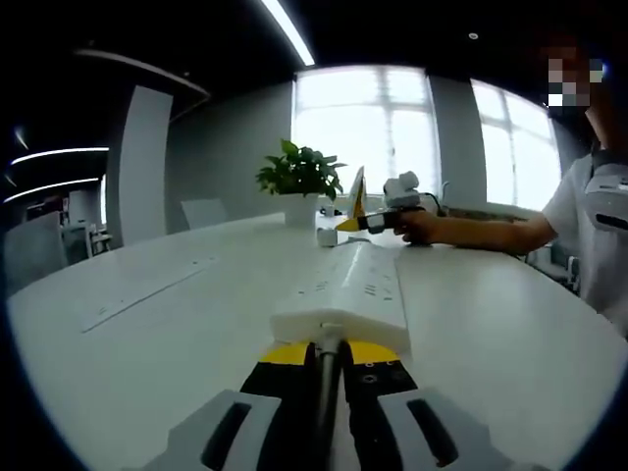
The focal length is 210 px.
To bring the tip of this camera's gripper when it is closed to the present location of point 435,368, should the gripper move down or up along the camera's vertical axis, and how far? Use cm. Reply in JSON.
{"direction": "down", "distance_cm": 2.9}

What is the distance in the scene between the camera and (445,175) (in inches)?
78.06

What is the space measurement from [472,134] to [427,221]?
2.459 m

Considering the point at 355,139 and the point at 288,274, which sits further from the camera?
the point at 355,139

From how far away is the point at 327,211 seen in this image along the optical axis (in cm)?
129.5

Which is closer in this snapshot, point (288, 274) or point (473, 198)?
point (288, 274)

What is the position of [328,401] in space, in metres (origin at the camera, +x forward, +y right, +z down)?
(0.079, 0.003, 0.074)

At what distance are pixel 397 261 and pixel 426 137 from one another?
7.878 feet

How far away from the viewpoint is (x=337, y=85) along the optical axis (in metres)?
2.087

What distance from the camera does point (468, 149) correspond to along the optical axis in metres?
1.830

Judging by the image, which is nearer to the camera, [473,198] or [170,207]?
[473,198]

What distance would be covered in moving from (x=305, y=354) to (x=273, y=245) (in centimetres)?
39.6

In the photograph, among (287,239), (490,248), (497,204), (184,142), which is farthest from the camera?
(184,142)

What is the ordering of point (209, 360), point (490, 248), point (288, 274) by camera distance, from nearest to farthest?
1. point (209, 360)
2. point (288, 274)
3. point (490, 248)

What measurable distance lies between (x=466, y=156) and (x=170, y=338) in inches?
108.36

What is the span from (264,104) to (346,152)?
131.0 cm

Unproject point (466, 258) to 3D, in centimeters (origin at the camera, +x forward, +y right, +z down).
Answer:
(32.6, 27.2, 2.5)

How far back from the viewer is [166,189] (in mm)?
2829

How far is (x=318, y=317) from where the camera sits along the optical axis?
0.116 meters

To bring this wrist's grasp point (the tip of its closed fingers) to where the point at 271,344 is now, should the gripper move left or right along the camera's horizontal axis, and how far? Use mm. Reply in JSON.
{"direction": "left", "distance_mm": 34}

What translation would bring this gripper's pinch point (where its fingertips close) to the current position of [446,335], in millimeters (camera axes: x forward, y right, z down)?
(10, 102, 21)

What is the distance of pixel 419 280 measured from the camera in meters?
0.250

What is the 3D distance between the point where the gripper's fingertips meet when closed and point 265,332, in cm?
5.7

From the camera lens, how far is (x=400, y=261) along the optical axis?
1.095ft

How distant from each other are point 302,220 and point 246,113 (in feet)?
7.918

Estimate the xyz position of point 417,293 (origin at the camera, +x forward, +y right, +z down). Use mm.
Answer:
(213, 106, 54)

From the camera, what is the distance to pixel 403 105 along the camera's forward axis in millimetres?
1979
